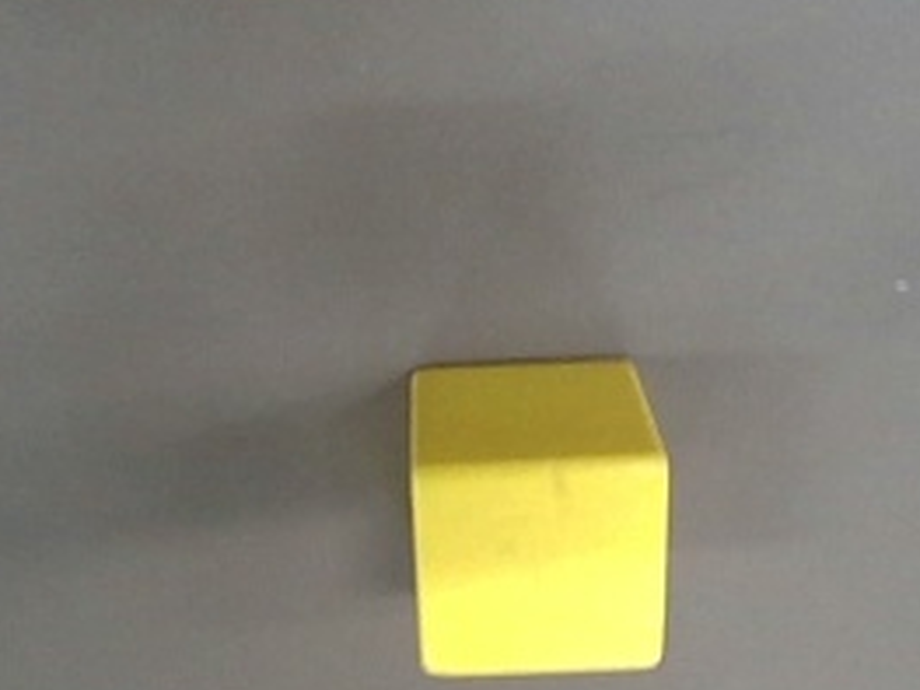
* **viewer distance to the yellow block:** 262mm
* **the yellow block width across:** 49mm
